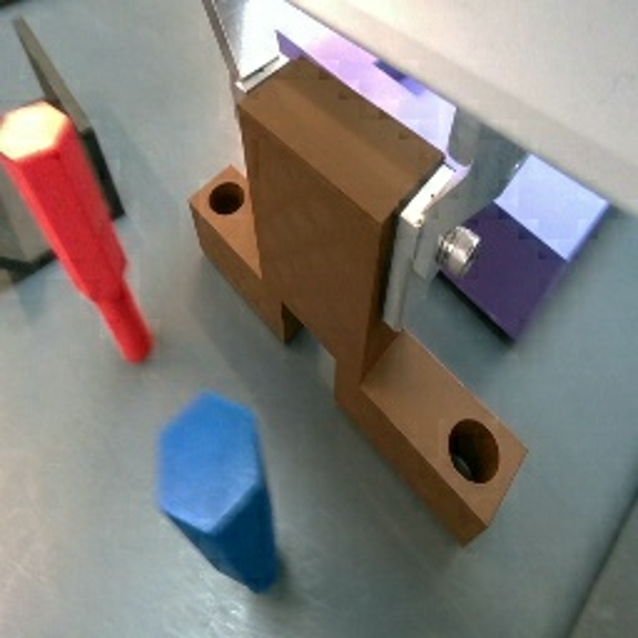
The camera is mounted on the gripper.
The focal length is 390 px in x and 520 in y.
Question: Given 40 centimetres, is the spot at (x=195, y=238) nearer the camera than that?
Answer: Yes

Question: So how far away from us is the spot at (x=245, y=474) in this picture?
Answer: Around 7.6 centimetres

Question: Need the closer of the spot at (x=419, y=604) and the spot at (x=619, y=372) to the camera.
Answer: The spot at (x=419, y=604)

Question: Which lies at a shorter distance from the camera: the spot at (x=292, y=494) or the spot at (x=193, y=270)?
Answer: The spot at (x=292, y=494)

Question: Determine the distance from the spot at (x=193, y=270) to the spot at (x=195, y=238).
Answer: Around 1.9 centimetres

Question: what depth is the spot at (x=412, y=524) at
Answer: Around 16.7 centimetres

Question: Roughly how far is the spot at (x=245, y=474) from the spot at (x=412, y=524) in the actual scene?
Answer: Around 11.5 centimetres

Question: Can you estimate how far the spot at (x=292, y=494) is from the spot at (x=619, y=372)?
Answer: Around 17.5 centimetres

